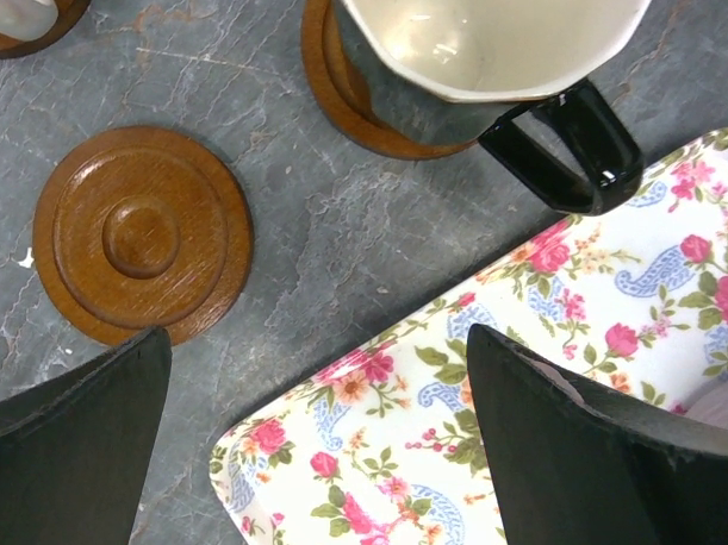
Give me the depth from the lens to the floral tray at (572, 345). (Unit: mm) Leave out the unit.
251
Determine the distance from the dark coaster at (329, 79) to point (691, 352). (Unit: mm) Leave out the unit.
211
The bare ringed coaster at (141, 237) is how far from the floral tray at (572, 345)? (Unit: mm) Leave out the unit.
215
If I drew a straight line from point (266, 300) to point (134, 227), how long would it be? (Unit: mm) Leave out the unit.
75
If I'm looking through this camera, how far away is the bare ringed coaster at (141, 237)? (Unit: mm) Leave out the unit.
247
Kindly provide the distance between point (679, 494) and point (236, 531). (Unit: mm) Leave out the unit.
245
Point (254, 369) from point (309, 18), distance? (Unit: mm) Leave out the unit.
170
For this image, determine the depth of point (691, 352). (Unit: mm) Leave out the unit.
252
